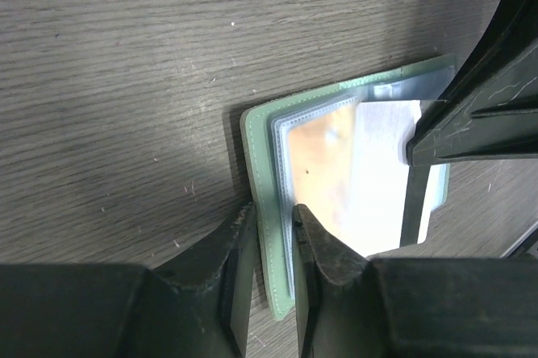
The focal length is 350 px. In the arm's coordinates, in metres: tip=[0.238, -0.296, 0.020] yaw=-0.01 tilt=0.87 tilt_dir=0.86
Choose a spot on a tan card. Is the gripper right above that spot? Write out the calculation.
Tan card: pixel (315, 165)
Spot straight below the gripper: (265, 205)
Offset right in the picture ~ 0.026 m
Offset up in the picture ~ 0.015 m
Picture right, in the arm's axes = (cos(yaw), sin(yaw)) = (cos(-0.01), sin(-0.01)) = (1.000, -0.010)
Picture up, in the arm's axes = (-sin(yaw), cos(yaw)) = (0.010, 1.000)
Move = offset right * picture right + offset up * picture up = 0.026 * (1.000, -0.010) + 0.015 * (0.010, 1.000) = (0.026, 0.015) m
Goal = tip + move = (0.238, -0.296) + (0.026, 0.015) = (0.264, -0.281) m
Length of the move = sqrt(0.026**2 + 0.015**2) = 0.030 m
Lined up (within 0.02 m)? 0.030 >= 0.02, so no
